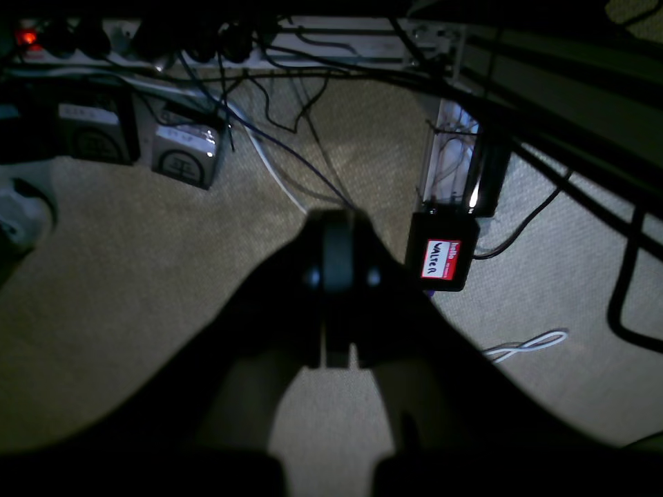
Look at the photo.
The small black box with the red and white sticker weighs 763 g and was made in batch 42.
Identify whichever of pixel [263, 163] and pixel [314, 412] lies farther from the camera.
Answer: pixel [314, 412]
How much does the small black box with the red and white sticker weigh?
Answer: 763 g
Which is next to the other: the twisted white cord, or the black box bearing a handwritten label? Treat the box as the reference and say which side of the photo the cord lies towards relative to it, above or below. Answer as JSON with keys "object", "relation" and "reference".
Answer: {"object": "twisted white cord", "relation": "below", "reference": "black box with handwritten label"}
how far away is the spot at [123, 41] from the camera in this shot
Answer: 43.9 cm
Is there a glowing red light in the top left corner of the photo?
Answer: Yes, a red light is glowing there.
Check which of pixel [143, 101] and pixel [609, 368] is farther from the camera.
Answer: pixel [609, 368]
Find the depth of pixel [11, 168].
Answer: 60.2 cm
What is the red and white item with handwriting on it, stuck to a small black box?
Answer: A name tag sticker
